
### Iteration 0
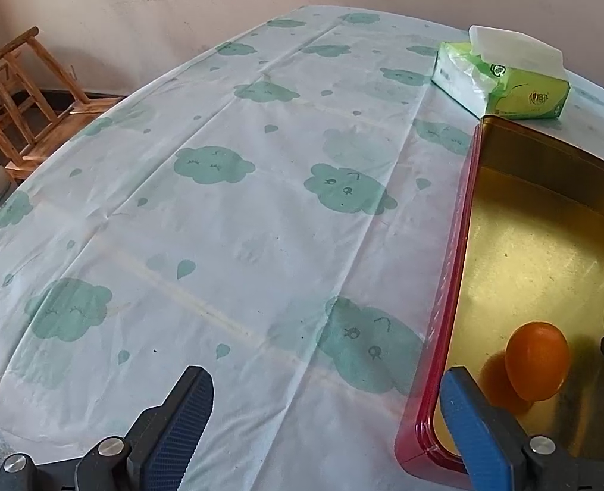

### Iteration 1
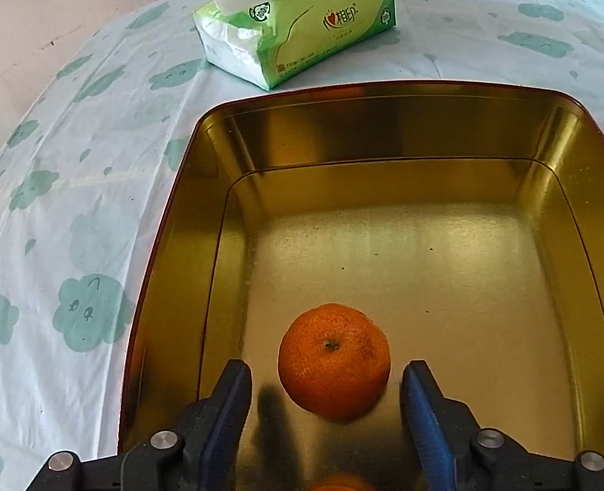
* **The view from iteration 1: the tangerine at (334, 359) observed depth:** 10.6 centimetres.
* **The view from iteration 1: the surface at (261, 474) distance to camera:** 11.6 centimetres.
